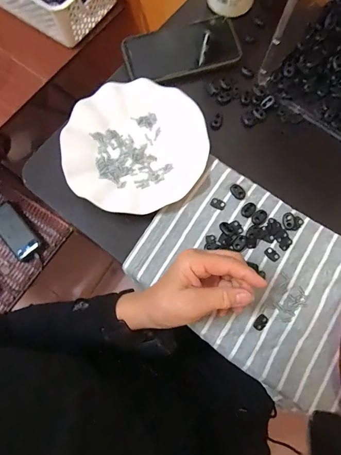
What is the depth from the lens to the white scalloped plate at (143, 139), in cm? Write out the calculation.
Edge pixels: (59, 146), (210, 146)
Actual size parallel to the image plane ≈ 19.5 cm
Size in the image = 210 − 59 = 151 px
Focal length ≈ 330 px
Depth = focal length × actual size ÷ size in the image = 330 × 19.5 ÷ 151 = 42.6 cm
